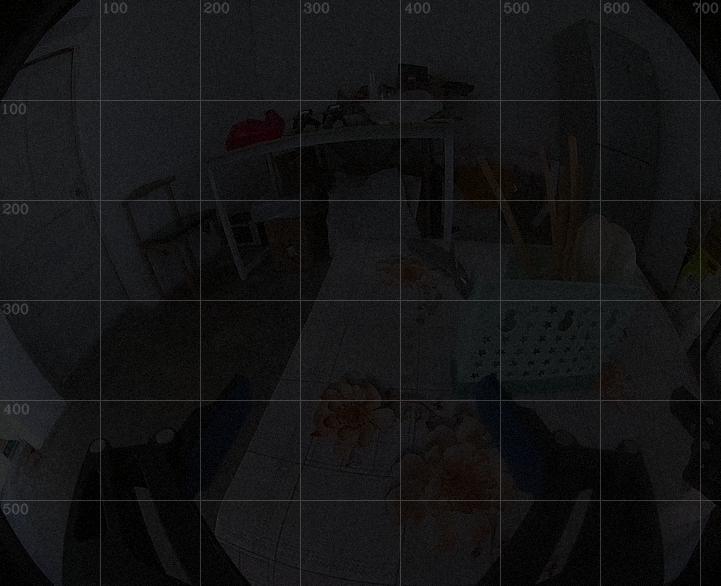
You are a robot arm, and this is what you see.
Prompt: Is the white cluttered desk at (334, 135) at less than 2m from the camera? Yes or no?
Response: Yes

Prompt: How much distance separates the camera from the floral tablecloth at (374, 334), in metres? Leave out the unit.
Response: 0.4

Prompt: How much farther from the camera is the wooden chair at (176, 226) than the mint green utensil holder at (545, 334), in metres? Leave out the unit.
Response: 1.1

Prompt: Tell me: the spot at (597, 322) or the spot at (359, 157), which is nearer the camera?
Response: spot at (597, 322)

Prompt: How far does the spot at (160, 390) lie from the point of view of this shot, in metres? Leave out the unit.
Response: 0.9

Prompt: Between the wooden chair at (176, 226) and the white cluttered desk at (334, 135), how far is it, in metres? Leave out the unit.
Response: 1.1

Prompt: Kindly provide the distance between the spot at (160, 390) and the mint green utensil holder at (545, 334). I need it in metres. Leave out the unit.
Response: 1.2

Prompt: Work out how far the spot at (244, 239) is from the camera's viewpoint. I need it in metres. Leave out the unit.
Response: 1.9

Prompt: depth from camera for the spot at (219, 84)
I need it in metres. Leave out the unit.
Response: 1.5

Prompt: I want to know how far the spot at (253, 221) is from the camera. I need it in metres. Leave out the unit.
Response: 1.3

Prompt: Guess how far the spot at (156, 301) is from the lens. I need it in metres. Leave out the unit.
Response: 1.4

